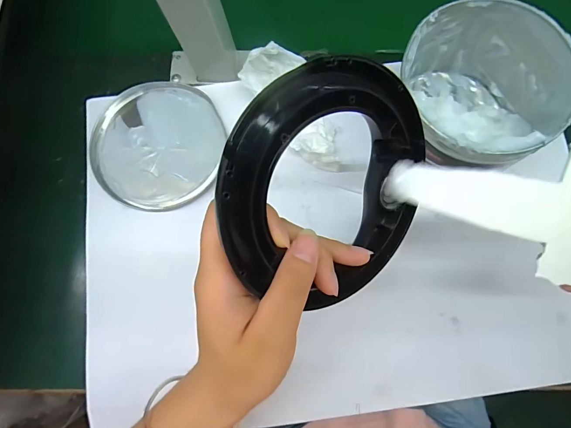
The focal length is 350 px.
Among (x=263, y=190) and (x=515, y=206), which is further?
(x=515, y=206)

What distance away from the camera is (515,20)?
26.0 centimetres

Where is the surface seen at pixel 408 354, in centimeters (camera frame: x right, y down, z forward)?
(11.0, 12.6, 30.0)

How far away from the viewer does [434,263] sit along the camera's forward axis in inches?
12.15

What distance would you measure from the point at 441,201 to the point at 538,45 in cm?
18.3

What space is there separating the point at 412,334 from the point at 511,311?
9.6 cm

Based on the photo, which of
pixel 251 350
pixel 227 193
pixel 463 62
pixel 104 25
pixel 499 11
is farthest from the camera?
pixel 104 25

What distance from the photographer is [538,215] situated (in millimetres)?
185

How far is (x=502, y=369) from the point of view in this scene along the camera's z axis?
29.4 centimetres

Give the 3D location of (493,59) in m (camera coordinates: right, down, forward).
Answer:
(0.193, -0.144, 0.306)

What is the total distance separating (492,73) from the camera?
1.044 ft

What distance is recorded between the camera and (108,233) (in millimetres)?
354

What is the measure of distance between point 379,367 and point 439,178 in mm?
194

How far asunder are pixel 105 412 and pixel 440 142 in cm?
36.3

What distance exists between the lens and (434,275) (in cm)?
30.8

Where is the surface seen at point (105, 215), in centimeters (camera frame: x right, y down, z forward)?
(-17.4, 0.2, 35.7)

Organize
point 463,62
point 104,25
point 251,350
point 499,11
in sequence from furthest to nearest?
point 104,25 → point 463,62 → point 499,11 → point 251,350

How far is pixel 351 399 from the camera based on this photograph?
300 millimetres

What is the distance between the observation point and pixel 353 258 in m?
0.196

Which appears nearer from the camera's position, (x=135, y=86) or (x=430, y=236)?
(x=430, y=236)

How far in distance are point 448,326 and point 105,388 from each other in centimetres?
31.7

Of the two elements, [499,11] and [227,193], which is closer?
[227,193]

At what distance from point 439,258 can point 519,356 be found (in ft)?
0.370
